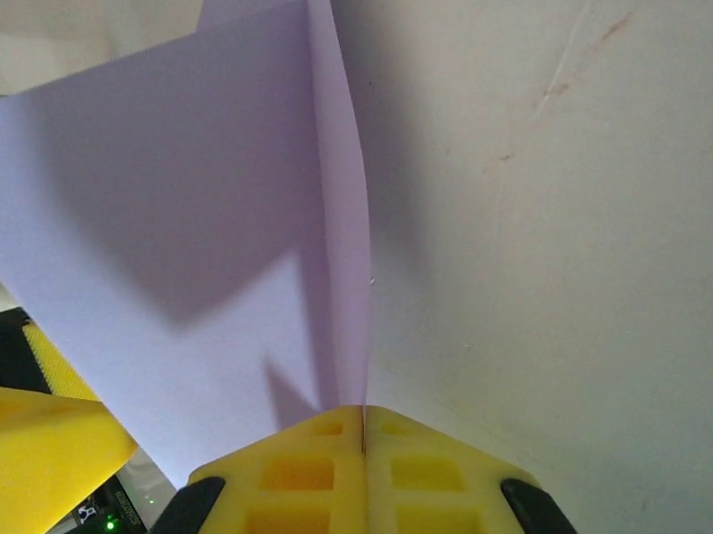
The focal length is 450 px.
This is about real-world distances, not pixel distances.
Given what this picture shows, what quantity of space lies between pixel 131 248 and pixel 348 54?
0.210 feet

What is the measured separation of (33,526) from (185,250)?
0.234ft

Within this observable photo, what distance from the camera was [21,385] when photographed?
0.161 m

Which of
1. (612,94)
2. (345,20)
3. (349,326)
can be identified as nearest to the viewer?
(612,94)

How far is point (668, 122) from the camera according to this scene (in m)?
0.056

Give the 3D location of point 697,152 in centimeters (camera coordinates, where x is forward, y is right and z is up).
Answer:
(5.5, 4.2, 1.4)

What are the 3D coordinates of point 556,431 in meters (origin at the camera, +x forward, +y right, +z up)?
(0.077, 0.035, -0.028)

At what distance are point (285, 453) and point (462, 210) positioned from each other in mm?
51

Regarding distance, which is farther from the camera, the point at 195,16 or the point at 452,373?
the point at 195,16

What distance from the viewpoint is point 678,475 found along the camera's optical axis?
64mm

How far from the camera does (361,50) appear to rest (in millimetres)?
90

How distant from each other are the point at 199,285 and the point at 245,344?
0.066ft

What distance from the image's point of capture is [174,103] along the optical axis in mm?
92

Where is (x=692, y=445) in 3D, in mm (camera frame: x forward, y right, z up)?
(62, 47, -25)

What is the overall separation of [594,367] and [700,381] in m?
0.014

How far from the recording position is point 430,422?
0.325 feet

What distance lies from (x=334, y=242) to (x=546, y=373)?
56mm

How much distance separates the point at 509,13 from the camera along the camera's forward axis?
0.067 m

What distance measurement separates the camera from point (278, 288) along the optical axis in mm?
113

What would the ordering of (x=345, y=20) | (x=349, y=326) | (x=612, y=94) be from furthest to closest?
1. (x=349, y=326)
2. (x=345, y=20)
3. (x=612, y=94)

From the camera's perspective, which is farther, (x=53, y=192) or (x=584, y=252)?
(x=53, y=192)

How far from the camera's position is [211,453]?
0.130 meters
